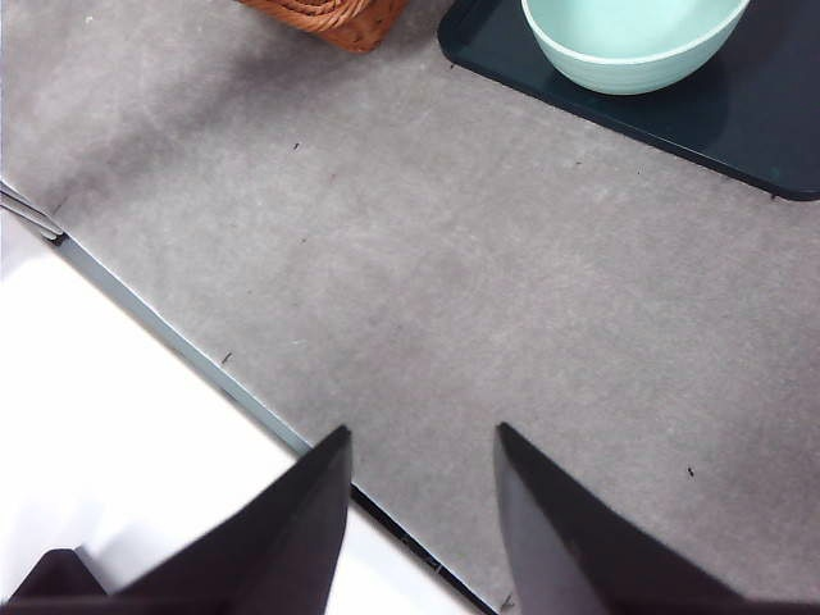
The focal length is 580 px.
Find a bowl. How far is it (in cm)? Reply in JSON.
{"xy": [636, 46], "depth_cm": 35.3}
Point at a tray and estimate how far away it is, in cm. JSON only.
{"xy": [768, 128], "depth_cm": 31.4}
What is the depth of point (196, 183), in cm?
43.1
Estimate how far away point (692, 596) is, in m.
0.066
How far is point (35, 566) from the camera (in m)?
0.334
